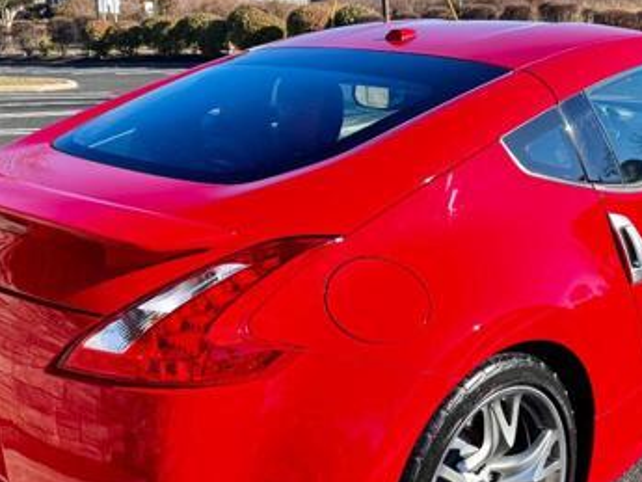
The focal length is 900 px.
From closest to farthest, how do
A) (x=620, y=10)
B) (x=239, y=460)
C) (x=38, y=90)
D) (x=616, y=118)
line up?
(x=239, y=460), (x=616, y=118), (x=38, y=90), (x=620, y=10)

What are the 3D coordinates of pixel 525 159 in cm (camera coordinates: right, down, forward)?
(53, -21, 231)

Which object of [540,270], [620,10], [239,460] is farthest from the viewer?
[620,10]

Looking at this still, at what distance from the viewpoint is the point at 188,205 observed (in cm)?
202

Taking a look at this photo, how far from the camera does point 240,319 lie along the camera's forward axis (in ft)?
5.94

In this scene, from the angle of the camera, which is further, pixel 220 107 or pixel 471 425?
pixel 220 107

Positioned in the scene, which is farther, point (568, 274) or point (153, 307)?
point (568, 274)

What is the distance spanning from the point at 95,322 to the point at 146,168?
63 cm

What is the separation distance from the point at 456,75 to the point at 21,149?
1.31m

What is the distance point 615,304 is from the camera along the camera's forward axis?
234 centimetres

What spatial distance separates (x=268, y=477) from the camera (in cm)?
179

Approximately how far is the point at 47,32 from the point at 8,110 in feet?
92.8

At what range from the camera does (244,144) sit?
2.45 m

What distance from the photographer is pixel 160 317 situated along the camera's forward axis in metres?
1.82

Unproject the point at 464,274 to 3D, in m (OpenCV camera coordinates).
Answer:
(0.32, 0.08, 2.01)

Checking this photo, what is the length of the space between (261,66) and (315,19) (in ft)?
97.9

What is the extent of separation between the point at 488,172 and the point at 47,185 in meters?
1.08

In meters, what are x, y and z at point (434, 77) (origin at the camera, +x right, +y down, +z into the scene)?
(0.33, -0.47, 2.59)

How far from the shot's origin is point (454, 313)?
1953 mm

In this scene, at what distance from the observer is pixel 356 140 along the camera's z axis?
229cm

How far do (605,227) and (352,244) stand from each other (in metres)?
0.82

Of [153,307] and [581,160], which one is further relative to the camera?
[581,160]

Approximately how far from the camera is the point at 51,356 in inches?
73.6
